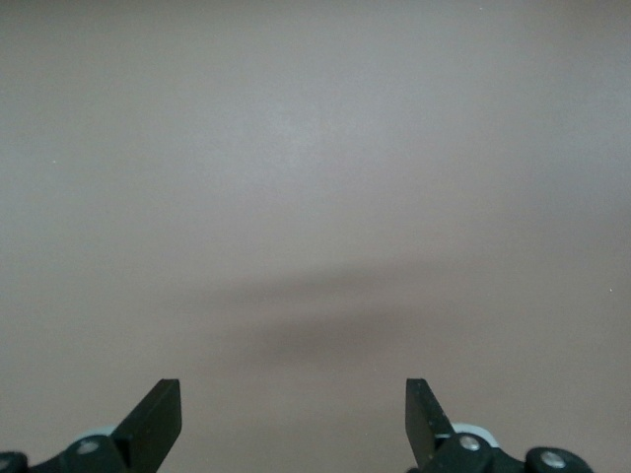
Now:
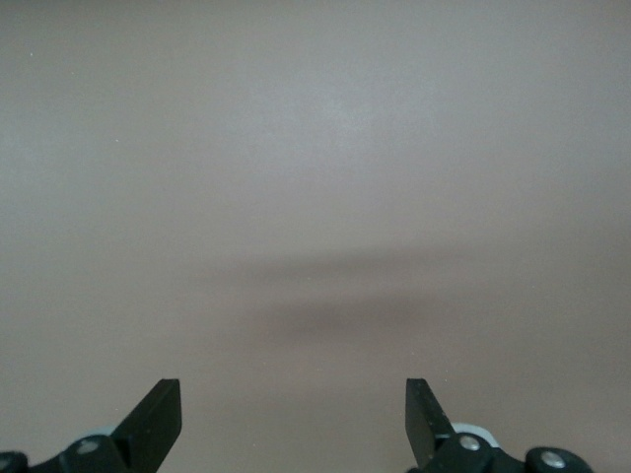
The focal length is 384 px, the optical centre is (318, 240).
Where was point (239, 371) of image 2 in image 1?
[196, 401]
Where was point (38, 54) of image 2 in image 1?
out of view
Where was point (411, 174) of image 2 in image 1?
[363, 188]
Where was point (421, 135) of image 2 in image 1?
[371, 148]
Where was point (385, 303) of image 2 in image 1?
[344, 319]
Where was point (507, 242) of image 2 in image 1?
[461, 251]
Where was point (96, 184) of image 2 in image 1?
[32, 209]
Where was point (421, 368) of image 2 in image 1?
[385, 383]
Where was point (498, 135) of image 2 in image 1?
[445, 146]
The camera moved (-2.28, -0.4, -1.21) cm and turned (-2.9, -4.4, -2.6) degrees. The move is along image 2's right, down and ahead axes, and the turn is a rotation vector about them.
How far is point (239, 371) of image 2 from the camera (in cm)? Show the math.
Match in image 1: (196, 401)
Lens distortion: small
With the camera's turn undone = (196, 401) rotated by (2.9, 4.4, 2.6) degrees = (223, 371)
Disparity in x = 223 - 239 = -16 px
Pixels from centre = 223 - 318 = -95 px
Depth = (focal length * move right - pixels from centre * move ahead) / disparity = (384 * (-2.28) - (-95) * (-1.21)) / (-16) = (-875.52 - 114.95) / (-16) = -990.47 / (-16) = 61.9 cm
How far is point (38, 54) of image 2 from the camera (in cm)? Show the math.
Match in image 1: out of view, so can't triangulate
Estimated depth ~ 55.0 cm
